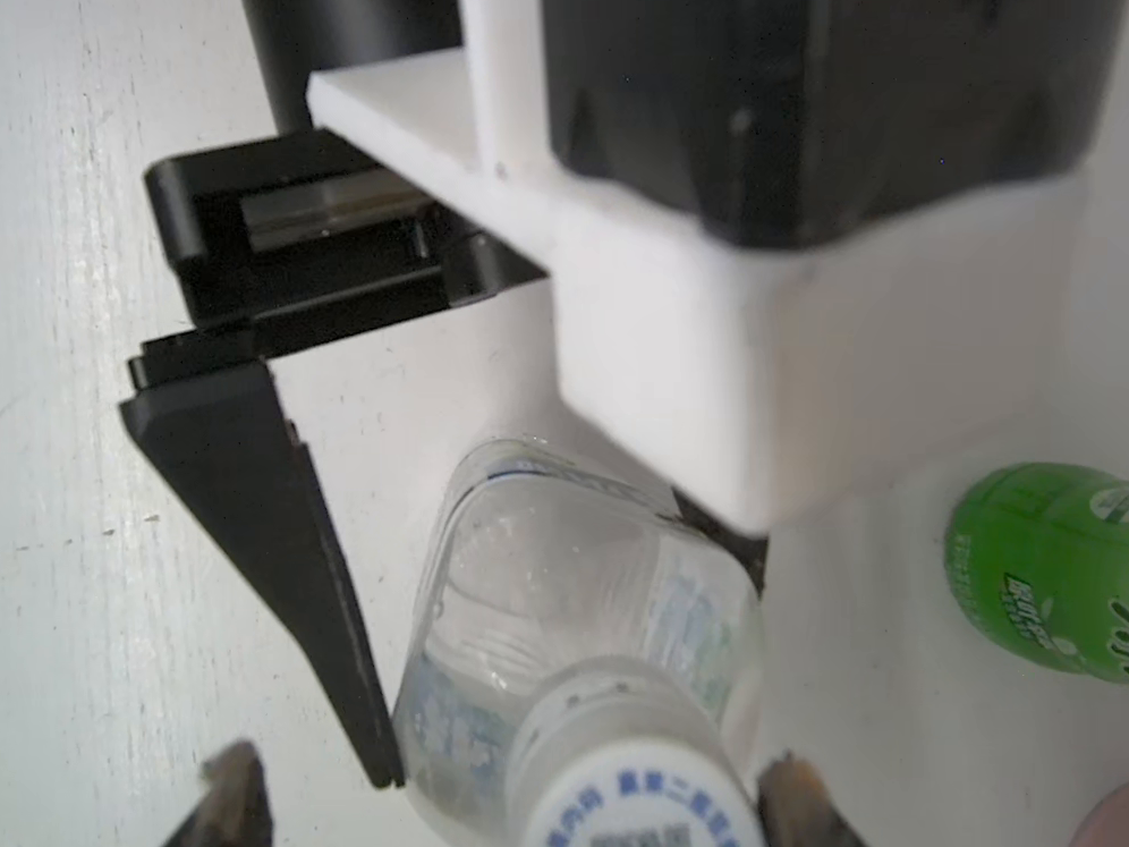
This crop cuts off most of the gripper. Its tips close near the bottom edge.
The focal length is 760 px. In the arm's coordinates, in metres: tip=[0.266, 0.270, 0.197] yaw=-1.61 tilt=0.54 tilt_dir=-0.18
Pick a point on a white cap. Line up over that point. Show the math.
White cap: at (638, 843)
Going straight down, the gripper lands at: (504, 804)
Gap right in the image ≈ 0.014 m
Gap up in the image ≈ 0.002 m
Image right, in the arm's axes = (cos(yaw), sin(yaw)) = (cos(-1.61), sin(-1.61)) = (-0.039, -0.999)
Image up, in the arm's axes = (-sin(yaw), cos(yaw)) = (0.999, -0.039)
Move = gap right × image right + gap up × image up = 0.014 × (-0.039, -0.999) + 0.002 × (0.999, -0.039) = (0.001, -0.014) m
New position = tip + move = (0.266, 0.270) + (0.001, -0.014) = (0.267, 0.256) m
Length of the move = √(0.001² + (-0.014)²) = 0.014 m
Lined up already (within 0.02 m)? 0.014 < 0.02, so yes
